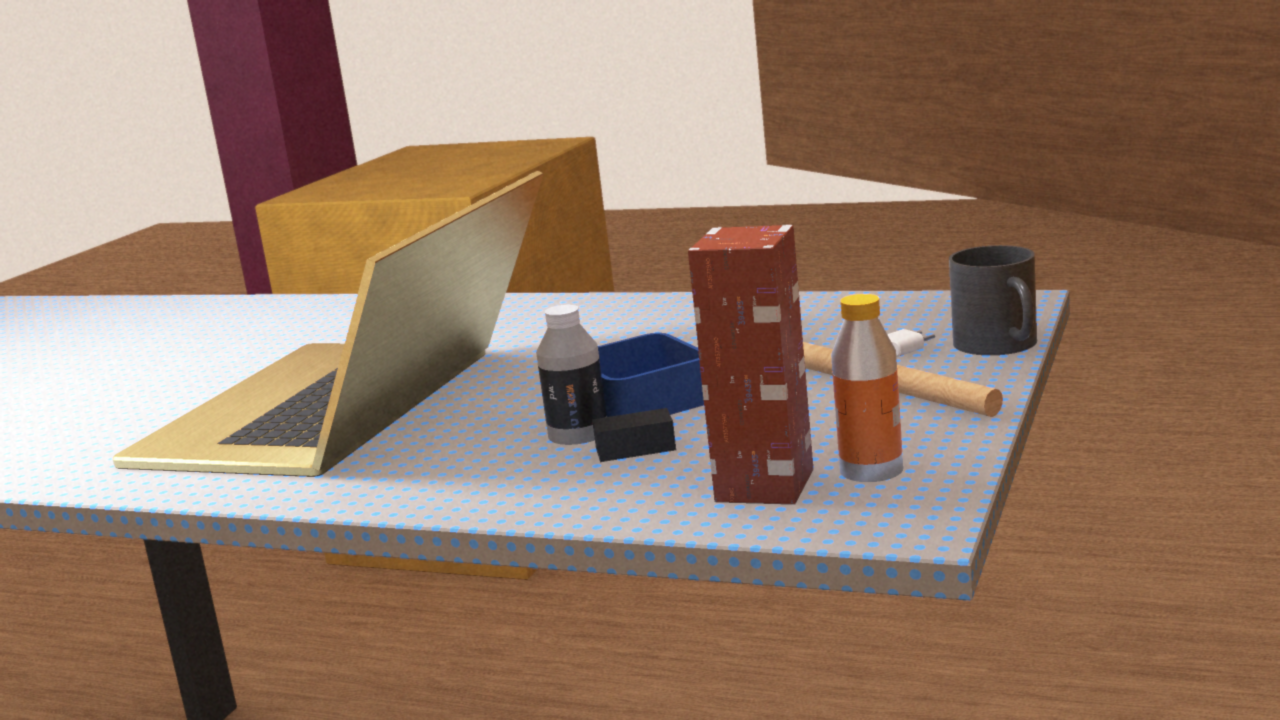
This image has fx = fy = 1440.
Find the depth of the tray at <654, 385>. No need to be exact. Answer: 1.3m.
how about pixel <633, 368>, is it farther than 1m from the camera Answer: Yes.
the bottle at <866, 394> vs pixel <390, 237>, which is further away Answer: Pixel <390, 237>.
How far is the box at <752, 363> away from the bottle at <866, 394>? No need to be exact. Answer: 0.1m.
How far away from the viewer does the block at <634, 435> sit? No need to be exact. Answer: 1.2m.
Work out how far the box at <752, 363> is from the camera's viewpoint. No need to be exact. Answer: 1.1m.
